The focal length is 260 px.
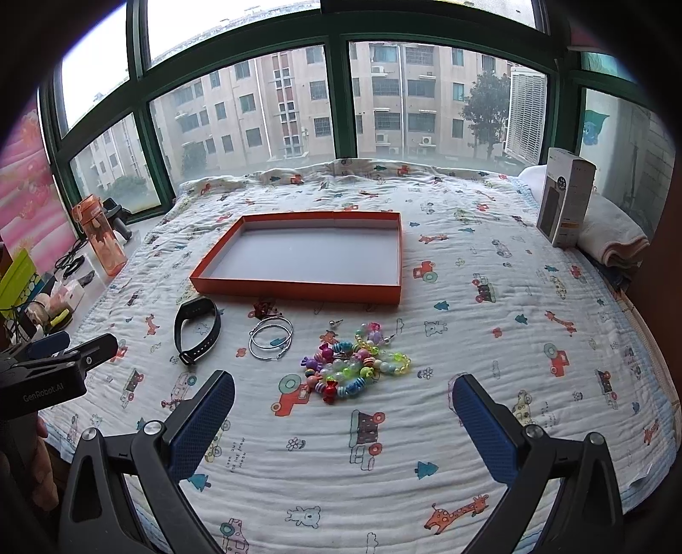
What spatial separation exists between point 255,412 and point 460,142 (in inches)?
29.51

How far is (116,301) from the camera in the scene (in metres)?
0.375

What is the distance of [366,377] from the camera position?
0.236m

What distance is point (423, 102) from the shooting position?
20.06 inches

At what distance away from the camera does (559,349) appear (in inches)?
8.93

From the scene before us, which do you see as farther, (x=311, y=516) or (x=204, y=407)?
(x=311, y=516)

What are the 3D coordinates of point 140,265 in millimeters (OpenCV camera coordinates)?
(-450, -66, 452)

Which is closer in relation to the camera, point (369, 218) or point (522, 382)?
point (522, 382)

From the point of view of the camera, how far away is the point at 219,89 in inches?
19.37

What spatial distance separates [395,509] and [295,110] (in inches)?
30.63

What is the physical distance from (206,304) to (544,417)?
42.2 centimetres

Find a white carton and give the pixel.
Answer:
(564, 197)

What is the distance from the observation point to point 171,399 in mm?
229

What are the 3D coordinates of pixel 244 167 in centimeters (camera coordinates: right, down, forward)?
(-28.8, -37.4, 66.4)

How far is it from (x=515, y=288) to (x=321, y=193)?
44.5cm

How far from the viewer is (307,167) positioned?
2.079 feet

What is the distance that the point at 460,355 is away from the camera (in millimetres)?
247

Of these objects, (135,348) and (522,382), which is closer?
(522,382)
